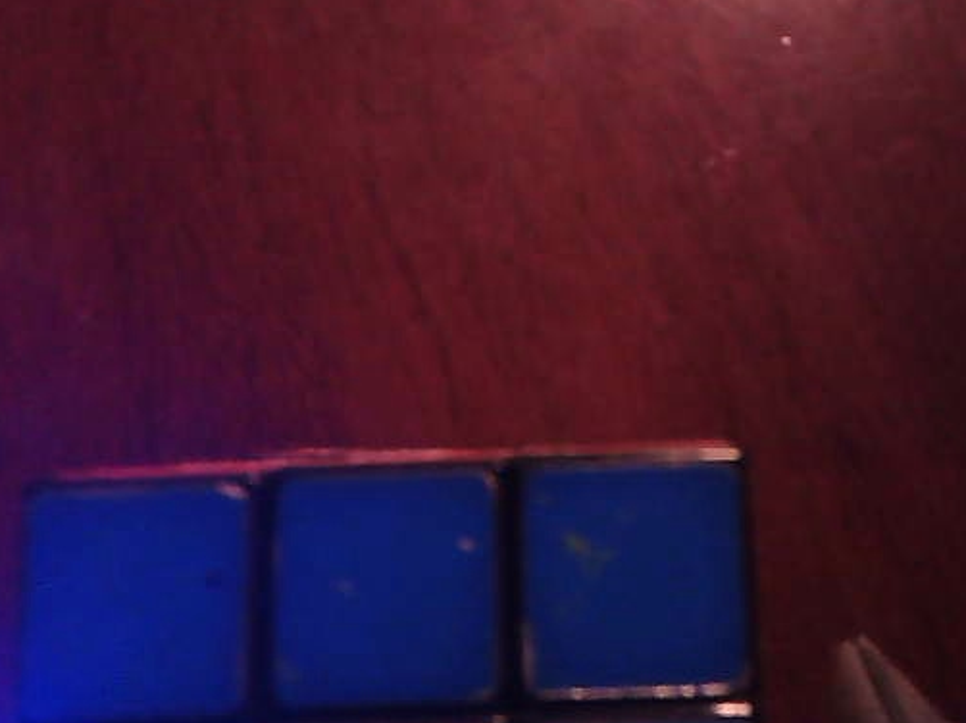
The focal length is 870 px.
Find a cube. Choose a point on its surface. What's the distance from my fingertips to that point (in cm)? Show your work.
Where the fingertips would meet: at (504, 653), depth ~ 9.6 cm
Cube: at (137, 566), depth ~ 6.6 cm
Forward = object depth - fingertip depth = 6.6 - 9.6 = -3.0 cm
Right of the fingertips ~ -2.5 cm
Down from the fingertips ~ -1.8 cm
Total distance = sqrt(forward**2 + right**2 + down**2) = sqrt((-3.0)**2 + (-2.5)**2 + (-1.8)**2) = 4.3 cm
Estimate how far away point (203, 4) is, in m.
0.138
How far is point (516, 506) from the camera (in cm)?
6.7
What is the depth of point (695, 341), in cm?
12.9
